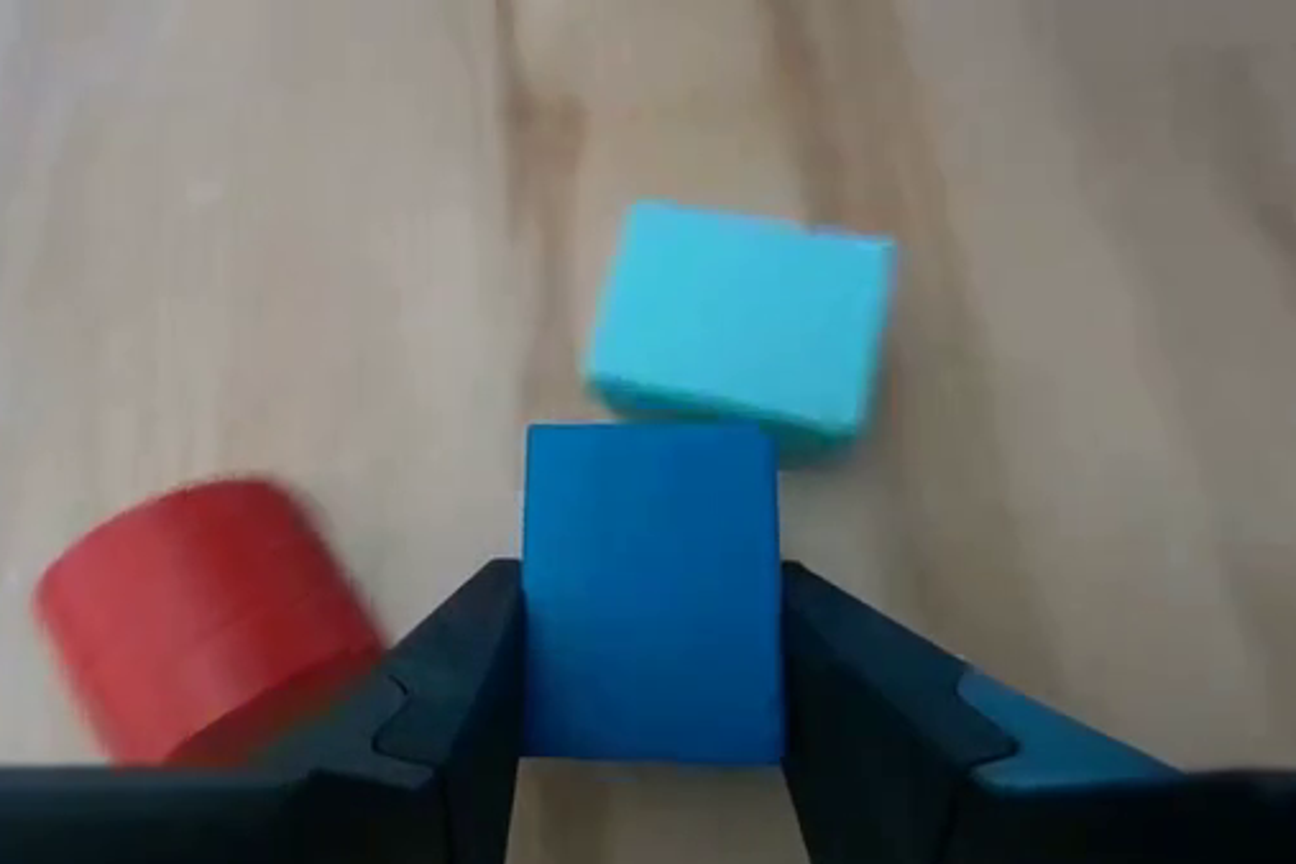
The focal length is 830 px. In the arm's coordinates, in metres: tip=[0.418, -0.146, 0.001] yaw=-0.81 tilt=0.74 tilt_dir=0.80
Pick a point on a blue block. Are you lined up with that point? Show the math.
Blue block: at (648, 545)
Spot straight below the gripper: (638, 613)
Gap right in the picture ~ 0.001 m
Gap up in the picture ~ 0.004 m
Picture right, in the arm's axes = (cos(yaw), sin(yaw)) = (cos(-0.81), sin(-0.81)) = (0.689, -0.724)
Picture up, in the arm's axes = (-sin(yaw), cos(yaw)) = (0.724, 0.689)
Move = gap right * picture right + gap up * picture up = 0.001 * (0.689, -0.724) + 0.004 * (0.724, 0.689) = (0.004, 0.002) m
Target = tip + move = (0.418, -0.146) + (0.004, 0.002) = (0.422, -0.144) m
Distance to move = sqrt(0.004**2 + 0.002**2) = 0.004 m
Lined up (within 0.02 m)? 0.004 < 0.02, so yes
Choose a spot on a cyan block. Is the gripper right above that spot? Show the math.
Cyan block: at (740, 328)
Spot straight below the gripper: (638, 613)
Gap right in the picture ~ 0.013 m
Gap up in the picture ~ 0.034 m
Picture right, in the arm's axes = (cos(yaw), sin(yaw)) = (cos(-0.81), sin(-0.81)) = (0.689, -0.724)
Picture up, in the arm's axes = (-sin(yaw), cos(yaw)) = (0.724, 0.689)
Move = gap right * picture right + gap up * picture up = 0.013 * (0.689, -0.724) + 0.034 * (0.724, 0.689) = (0.034, 0.014) m
Target = tip + move = (0.418, -0.146) + (0.034, 0.014) = (0.452, -0.132) m
Distance to move = sqrt(0.034**2 + 0.014**2) = 0.037 m
Lined up (within 0.02 m)? 0.037 >= 0.02, so no
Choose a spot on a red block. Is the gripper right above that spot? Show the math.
Red block: at (200, 609)
Spot straight below the gripper: (638, 613)
Gap right in the picture ~ -0.053 m
Gap up in the picture ~ -0.002 m
Picture right, in the arm's axes = (cos(yaw), sin(yaw)) = (cos(-0.81), sin(-0.81)) = (0.689, -0.724)
Picture up, in the arm's axes = (-sin(yaw), cos(yaw)) = (0.724, 0.689)
Move = gap right * picture right + gap up * picture up = -0.053 * (0.689, -0.724) + (-0.002) * (0.724, 0.689) = (-0.038, 0.037) m
Target = tip + move = (0.418, -0.146) + (-0.038, 0.037) = (0.380, -0.109) m
Distance to move = sqrt((-0.038)**2 + 0.037**2) = 0.053 m
Lined up (within 0.02 m)? 0.053 >= 0.02, so no
